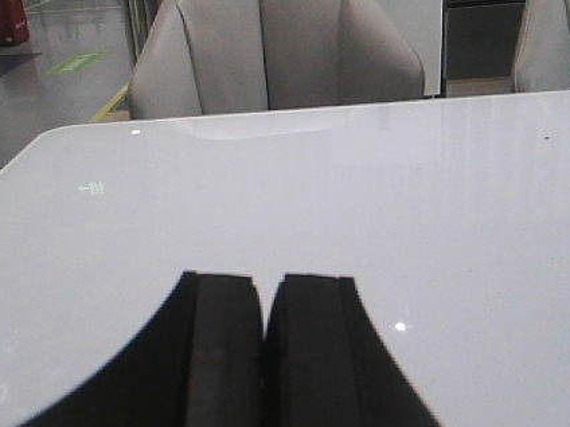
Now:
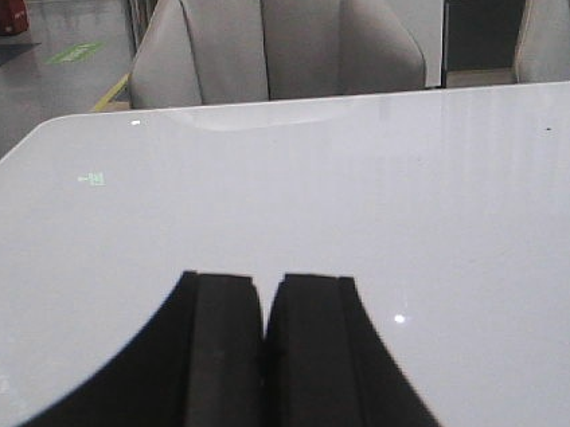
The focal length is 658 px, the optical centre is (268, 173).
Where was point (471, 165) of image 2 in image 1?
[470, 174]
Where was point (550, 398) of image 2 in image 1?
[551, 406]
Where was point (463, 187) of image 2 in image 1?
[462, 195]
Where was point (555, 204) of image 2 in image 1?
[555, 212]
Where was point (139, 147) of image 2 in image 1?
[139, 156]
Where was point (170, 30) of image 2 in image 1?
[169, 40]
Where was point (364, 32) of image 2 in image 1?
[364, 42]
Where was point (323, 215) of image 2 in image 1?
[323, 224]
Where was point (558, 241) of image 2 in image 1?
[558, 249]
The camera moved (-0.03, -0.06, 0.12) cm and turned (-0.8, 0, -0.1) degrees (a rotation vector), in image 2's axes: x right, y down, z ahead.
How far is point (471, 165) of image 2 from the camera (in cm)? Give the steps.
Match in image 1: (470, 174)
Lens distortion: small
Without the rotation = (470, 174) rotated by (0.8, 0, 0.1) degrees = (470, 165)
Shift in x = 470 - 471 = -1 px, too small to triangulate
Depth ≈ 64.4 cm
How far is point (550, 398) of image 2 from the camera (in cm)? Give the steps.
Match in image 1: (551, 406)
Lens distortion: small
Without the rotation = (551, 406) rotated by (0.8, 0, 0.1) degrees = (549, 396)
Shift in y = 396 - 398 = -2 px, too small to triangulate
Depth ≈ 35.3 cm
